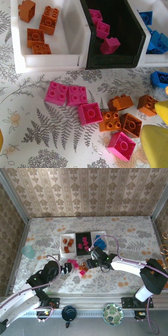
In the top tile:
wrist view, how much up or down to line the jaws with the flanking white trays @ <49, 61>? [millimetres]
Up by 5mm
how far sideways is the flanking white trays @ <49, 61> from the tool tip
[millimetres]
Left by 33mm
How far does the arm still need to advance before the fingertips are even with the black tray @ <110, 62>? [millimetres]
About 190mm
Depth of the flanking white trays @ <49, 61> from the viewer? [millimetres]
About 226mm
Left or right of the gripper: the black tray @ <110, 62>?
Right
